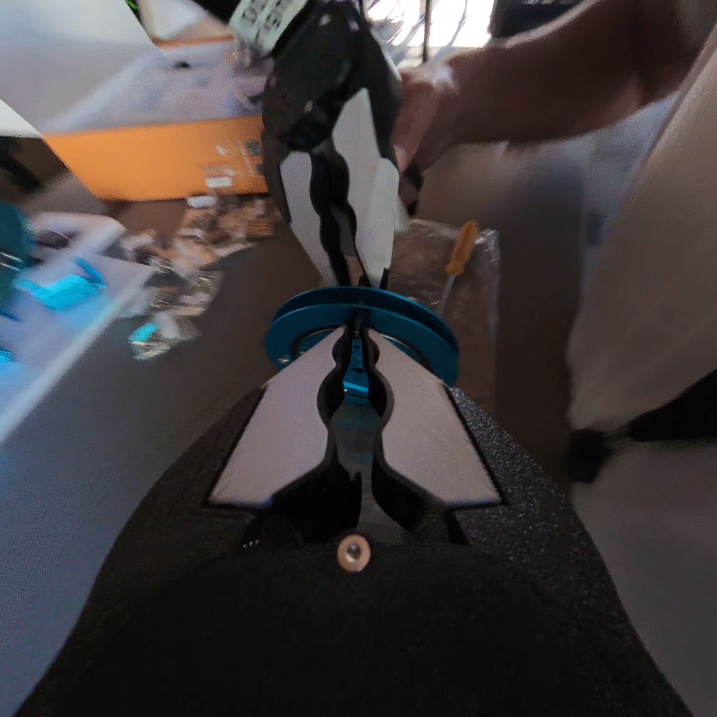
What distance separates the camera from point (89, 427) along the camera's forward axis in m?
0.251

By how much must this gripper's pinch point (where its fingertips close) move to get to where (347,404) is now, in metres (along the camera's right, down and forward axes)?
(-0.009, 0.051, 0.091)

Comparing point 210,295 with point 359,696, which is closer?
point 359,696

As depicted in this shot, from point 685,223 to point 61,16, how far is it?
912mm

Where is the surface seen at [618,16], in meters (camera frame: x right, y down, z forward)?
(0.202, -0.266, 0.234)

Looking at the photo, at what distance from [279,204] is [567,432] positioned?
25.4cm

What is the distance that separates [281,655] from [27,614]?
0.273 m

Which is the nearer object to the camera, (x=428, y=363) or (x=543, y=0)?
(x=428, y=363)

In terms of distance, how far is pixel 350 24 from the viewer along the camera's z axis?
0.152 metres

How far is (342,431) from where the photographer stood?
23.3 cm

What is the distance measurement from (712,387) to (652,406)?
3.5 cm

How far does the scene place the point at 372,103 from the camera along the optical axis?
147 mm

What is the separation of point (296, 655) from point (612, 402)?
0.702ft

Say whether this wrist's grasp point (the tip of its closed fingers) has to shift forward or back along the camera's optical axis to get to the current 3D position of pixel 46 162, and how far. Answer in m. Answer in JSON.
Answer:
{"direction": "forward", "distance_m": 1.558}

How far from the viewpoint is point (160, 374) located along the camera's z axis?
27.3 centimetres

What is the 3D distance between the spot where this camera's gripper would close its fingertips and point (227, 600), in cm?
12.0

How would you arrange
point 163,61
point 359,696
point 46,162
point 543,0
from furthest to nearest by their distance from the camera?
point 46,162 > point 543,0 > point 163,61 > point 359,696

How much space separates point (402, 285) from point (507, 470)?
0.839 ft

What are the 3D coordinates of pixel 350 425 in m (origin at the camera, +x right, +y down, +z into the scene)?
(-0.007, 0.052, 0.235)

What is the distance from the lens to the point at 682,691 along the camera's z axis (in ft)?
0.360

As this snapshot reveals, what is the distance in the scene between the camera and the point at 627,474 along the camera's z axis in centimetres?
15.7

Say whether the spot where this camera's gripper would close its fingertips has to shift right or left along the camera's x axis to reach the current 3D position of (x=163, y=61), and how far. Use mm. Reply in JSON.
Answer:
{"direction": "left", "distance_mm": 342}

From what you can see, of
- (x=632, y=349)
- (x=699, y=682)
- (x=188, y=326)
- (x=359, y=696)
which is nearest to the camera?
(x=359, y=696)

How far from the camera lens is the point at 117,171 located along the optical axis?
395 millimetres

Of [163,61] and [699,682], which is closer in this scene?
[699,682]

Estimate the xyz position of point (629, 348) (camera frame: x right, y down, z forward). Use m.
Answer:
(0.159, -0.006, 0.177)

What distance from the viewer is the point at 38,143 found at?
83.69 inches
